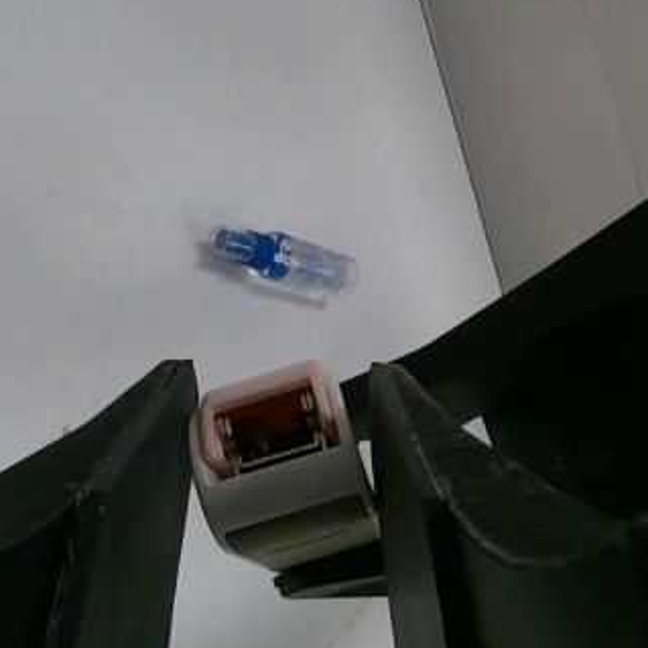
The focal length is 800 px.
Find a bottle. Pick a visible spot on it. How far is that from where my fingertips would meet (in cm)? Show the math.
Where the fingertips would meet: at (281, 376), depth ≈ 14.9 cm
Bottle: at (281, 258), depth ≈ 50.6 cm
Ahead = object depth − fingertip depth = 50.6 − 14.9 = 35.7 cm
Right of the fingertips ≈ -1.4 cm
Down from the fingertips ≈ -3.6 cm
Total distance = √(ahead² + right² + down²) = √(35.7² + (-1.4)² + (-3.6)²) = 35.9 cm
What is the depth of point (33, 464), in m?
0.10
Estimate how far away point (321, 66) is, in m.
0.64
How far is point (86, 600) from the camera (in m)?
0.08
